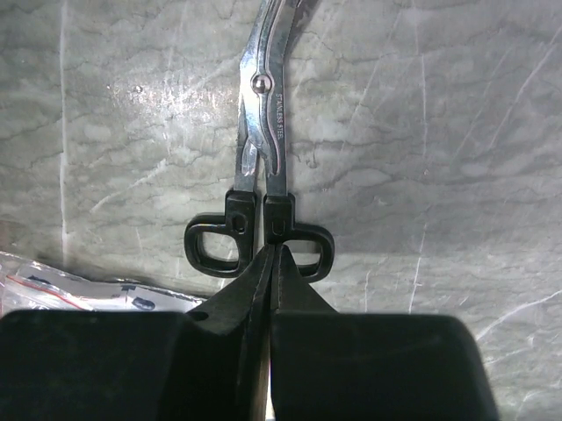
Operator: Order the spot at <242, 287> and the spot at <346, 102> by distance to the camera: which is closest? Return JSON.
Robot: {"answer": "spot at <242, 287>"}
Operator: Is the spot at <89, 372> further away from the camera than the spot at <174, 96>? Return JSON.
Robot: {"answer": false}
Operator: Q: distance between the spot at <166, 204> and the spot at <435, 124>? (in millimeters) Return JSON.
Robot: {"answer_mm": 110}
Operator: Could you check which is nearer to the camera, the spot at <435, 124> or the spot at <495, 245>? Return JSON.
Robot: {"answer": "spot at <435, 124>"}
